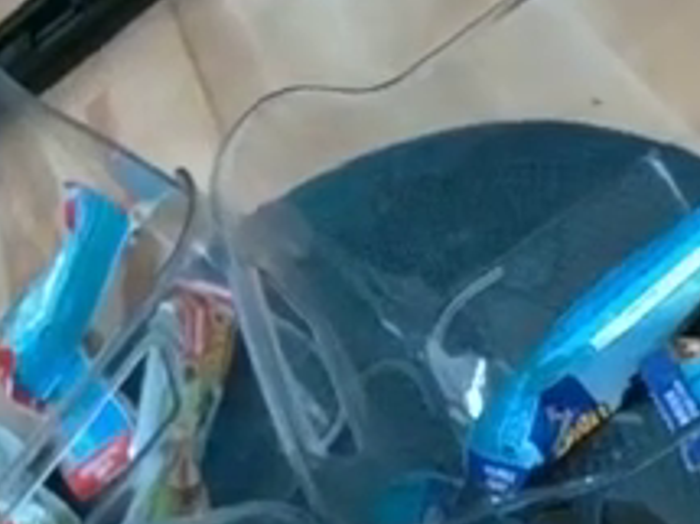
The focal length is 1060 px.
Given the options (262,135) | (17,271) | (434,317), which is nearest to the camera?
(434,317)

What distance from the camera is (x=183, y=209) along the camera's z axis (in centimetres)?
53.1

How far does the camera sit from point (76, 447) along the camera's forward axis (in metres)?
0.437

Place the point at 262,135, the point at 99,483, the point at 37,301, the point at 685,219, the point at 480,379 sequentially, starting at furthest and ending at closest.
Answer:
the point at 262,135 > the point at 37,301 > the point at 99,483 > the point at 480,379 > the point at 685,219

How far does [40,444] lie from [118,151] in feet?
0.664

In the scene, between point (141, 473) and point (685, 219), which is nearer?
point (685, 219)

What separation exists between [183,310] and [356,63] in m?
0.158

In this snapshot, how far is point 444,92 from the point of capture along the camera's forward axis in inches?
18.49

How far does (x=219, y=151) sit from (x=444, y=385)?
223mm

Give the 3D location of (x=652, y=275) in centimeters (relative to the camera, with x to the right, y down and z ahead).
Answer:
(9.1, 0.4, 31.3)

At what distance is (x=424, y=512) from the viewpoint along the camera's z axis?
1.076 feet

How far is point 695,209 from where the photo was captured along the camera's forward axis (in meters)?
0.353

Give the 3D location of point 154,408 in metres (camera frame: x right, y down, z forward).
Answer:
(-0.074, 0.057, 0.419)

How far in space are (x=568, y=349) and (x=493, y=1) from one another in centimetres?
22.7

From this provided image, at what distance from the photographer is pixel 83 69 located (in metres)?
0.674

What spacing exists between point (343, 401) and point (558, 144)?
12.9cm

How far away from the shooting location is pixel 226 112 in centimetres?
56.1

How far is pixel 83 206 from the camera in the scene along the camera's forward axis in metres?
0.504

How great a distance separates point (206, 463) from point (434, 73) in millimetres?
200

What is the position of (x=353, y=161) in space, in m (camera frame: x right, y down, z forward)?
(0.003, -0.043, 0.476)

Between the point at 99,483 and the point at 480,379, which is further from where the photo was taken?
the point at 99,483

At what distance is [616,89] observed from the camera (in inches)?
16.21

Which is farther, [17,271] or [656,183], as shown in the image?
[17,271]
